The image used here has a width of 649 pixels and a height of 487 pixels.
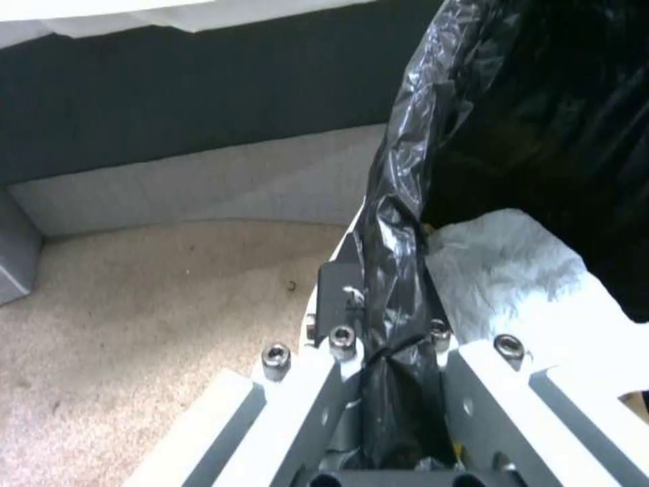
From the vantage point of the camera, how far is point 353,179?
0.562 meters

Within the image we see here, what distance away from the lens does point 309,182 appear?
22.93 inches

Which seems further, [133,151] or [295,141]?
[295,141]

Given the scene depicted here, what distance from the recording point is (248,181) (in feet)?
1.949

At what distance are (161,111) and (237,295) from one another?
252 mm

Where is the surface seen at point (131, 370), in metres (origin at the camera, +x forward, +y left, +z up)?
(0.492, 0.286, -0.140)

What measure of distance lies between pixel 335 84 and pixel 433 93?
12.36 inches

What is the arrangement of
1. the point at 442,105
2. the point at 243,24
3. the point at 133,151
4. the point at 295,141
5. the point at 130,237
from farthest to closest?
the point at 130,237, the point at 295,141, the point at 133,151, the point at 243,24, the point at 442,105

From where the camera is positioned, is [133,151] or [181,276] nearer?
[133,151]

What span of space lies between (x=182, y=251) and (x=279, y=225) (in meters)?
0.183

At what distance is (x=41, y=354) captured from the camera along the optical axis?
19.87 inches

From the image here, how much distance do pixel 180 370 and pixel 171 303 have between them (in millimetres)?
100

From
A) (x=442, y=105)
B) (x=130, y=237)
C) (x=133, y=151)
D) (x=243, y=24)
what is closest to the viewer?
(x=442, y=105)

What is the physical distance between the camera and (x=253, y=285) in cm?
57.1

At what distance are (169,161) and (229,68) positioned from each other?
0.249 meters

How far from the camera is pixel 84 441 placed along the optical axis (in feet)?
1.438

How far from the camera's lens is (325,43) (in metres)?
0.380

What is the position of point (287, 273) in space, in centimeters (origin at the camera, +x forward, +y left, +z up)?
(58.2, 6.0, -3.5)

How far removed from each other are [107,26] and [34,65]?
0.369 feet

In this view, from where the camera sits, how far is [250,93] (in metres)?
0.402

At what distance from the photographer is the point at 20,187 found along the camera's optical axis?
1.841ft

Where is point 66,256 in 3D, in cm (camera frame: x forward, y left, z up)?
(60.7, 47.4, -1.4)

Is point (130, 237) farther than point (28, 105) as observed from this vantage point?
Yes
